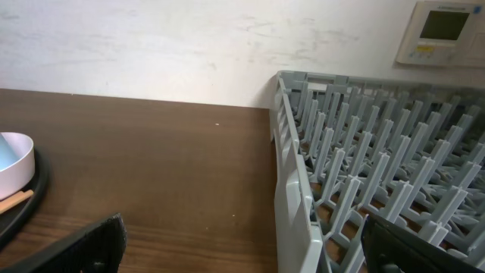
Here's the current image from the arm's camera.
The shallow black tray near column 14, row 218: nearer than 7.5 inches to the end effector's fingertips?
No.
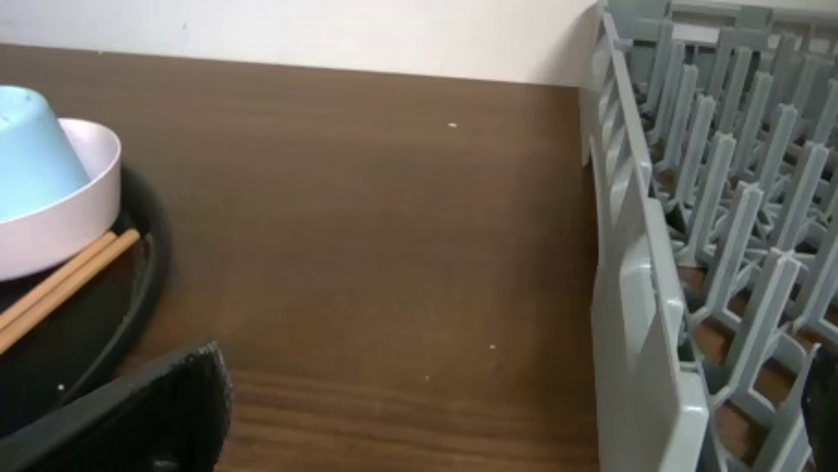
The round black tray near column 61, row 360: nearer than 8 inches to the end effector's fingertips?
No.
